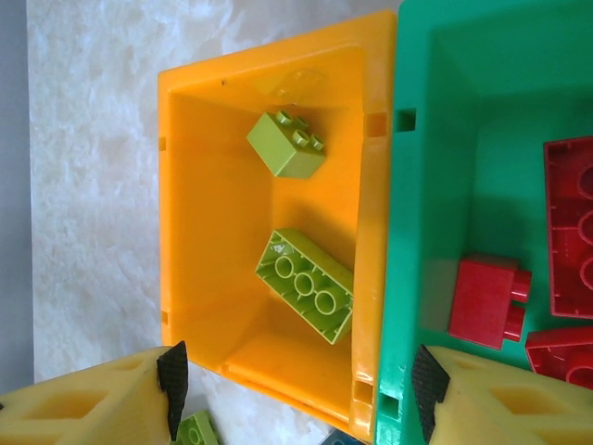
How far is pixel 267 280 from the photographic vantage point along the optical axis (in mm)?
217

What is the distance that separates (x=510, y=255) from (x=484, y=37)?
95mm

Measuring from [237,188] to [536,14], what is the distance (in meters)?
0.159

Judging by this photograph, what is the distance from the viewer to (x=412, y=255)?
0.109 m

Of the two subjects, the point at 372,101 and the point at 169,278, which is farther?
the point at 169,278

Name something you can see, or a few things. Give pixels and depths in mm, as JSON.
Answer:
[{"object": "orange bin", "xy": [213, 232], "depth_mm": 203}]

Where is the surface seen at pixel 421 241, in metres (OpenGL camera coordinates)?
(0.037, -0.004, -0.108)

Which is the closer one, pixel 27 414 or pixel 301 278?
pixel 27 414

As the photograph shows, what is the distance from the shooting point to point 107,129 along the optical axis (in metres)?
0.361

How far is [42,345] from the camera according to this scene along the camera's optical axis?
1.670 feet

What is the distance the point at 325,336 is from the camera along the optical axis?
19.3cm

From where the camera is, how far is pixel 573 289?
5.12 inches

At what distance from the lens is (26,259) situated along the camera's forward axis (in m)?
0.555

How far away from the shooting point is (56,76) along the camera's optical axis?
421 millimetres

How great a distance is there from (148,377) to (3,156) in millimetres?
602

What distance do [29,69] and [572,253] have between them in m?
0.598

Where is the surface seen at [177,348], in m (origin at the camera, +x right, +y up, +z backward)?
(-0.029, -0.030, -0.089)

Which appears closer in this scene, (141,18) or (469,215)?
(469,215)
